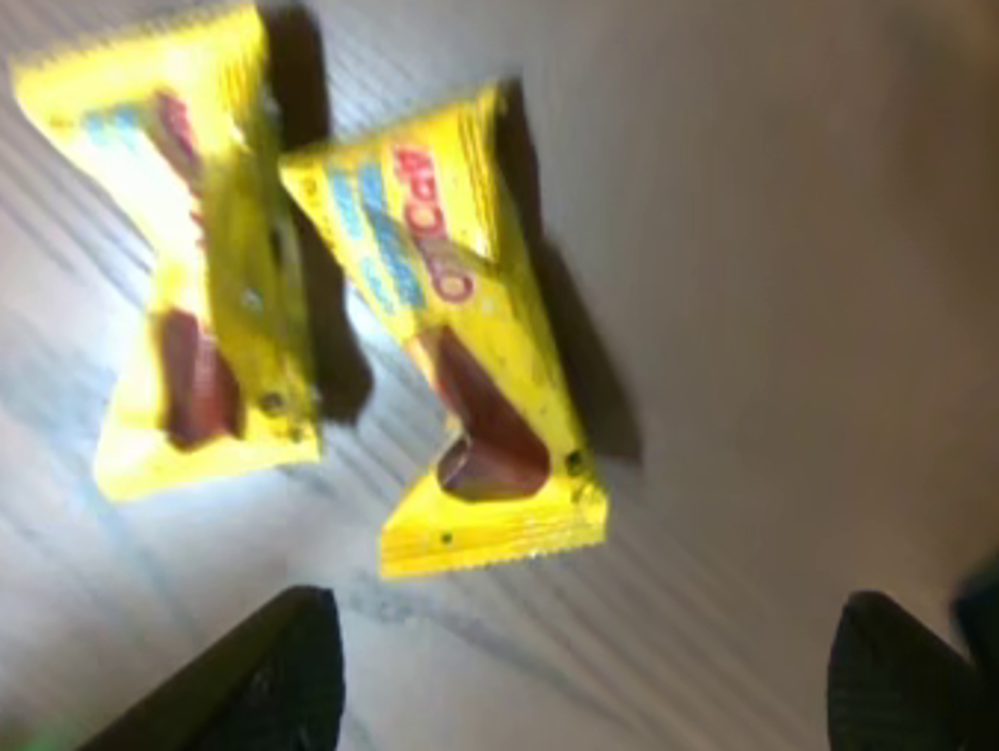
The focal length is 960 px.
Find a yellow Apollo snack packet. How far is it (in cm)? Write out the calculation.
Position in the image: (146, 102)
Edge pixels: (133, 32), (226, 475)
Apparent span = sqrt((226 - 133)^2 + (475 - 32)^2) = 453 px
True span ≈ 10.6 cm
Depth = focal length * true span / apparent span = 960 * 10.6 / 453 = 22.5 cm
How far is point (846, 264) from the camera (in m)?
0.23
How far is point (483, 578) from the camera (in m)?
0.26
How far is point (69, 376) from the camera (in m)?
0.26
